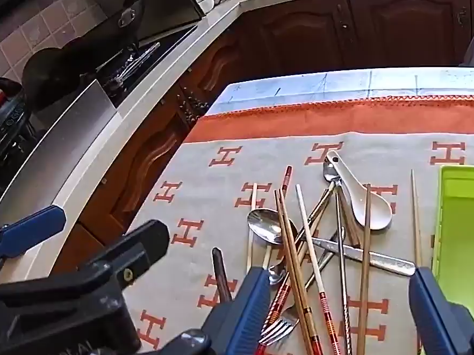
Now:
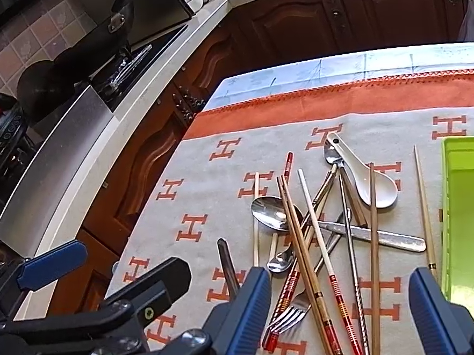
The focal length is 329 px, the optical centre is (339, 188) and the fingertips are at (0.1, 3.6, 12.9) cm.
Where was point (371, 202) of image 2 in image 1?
[365, 223]
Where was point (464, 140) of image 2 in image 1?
[461, 169]
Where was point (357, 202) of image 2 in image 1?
[352, 222]
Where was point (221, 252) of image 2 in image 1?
[215, 260]
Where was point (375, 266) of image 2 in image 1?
[364, 286]
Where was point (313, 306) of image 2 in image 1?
[301, 321]
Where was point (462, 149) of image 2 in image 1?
[458, 177]
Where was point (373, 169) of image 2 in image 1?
[369, 191]
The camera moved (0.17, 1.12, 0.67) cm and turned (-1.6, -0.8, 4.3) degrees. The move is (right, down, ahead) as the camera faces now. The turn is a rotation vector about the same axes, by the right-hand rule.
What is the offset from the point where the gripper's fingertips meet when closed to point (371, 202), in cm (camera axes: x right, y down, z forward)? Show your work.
Same point in image 1: (365, 223)
Lens distortion: small
Corrected for the turn = (365, 223) rotated by (1.6, 0.8, -4.3) degrees = (372, 212)
Parallax in y = 212 - 202 = 10 px
Pixels from centre = 212 - 188 = 24 px
Depth = (focal length * move down - pixels from centre * move ahead) / parallax = (329 * 1.12 - 24 * 0.67) / 10 = (368.48 - 16.08) / 10 = 352.4 / 10 = 35.2 cm
Right of the camera = (x - centre x) * depth / focal length = (371 - 339) * 35.2 / 329 = 3.4 cm
Down from the camera = (y - centre y) * depth / focal length = (202 - 188) * 35.2 / 329 = 1.5 cm
From the fingertips = (right, down, depth) - fingertips = (3.4, 1.5, 35.2) - (0.1, 3.6, 12.9) = (3.3, -2.1, 22.3) cm
Is that point where the fingertips would close? no
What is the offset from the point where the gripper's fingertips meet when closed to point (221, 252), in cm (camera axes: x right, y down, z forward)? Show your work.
Same point in image 1: (215, 260)
Lens distortion: too large to triangulate
Depth by eye ≈ 33.5 cm
Right of the camera ≈ -12.7 cm
Down from the camera ≈ 6.8 cm
From the fingertips = (right, down, depth) - fingertips = (-12.7, 6.8, 33.5) - (0.1, 3.6, 12.9) = (-12.8, 3.2, 20.6) cm
Is that point where the fingertips would close? no
